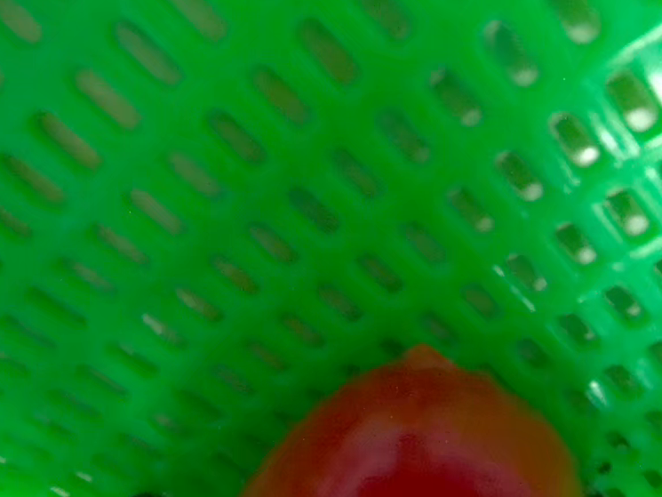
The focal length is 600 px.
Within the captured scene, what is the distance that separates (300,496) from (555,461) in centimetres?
3.3

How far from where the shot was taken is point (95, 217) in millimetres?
73

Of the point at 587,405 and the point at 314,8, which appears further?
the point at 587,405

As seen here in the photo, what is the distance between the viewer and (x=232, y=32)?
59mm

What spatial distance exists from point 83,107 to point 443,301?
49mm

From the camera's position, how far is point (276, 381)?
88 millimetres

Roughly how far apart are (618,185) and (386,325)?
3.3cm

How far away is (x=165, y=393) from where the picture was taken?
90 mm

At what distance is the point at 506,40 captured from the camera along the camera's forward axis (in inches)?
2.30

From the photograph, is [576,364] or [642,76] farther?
[576,364]

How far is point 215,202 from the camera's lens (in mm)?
71

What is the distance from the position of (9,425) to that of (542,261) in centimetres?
8.1

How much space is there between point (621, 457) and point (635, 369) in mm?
18

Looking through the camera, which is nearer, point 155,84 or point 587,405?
point 155,84

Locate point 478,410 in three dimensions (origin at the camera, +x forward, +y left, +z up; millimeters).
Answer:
(75, -18, -18)

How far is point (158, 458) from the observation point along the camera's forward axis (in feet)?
0.322

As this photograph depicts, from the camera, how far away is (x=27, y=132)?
0.066 m

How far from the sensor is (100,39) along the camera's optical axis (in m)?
0.060

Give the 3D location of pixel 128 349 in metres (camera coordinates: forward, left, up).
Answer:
(0.085, 0.028, -0.013)

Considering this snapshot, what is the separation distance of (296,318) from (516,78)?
40mm

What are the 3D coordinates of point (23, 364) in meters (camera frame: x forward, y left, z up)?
(0.087, 0.043, -0.015)
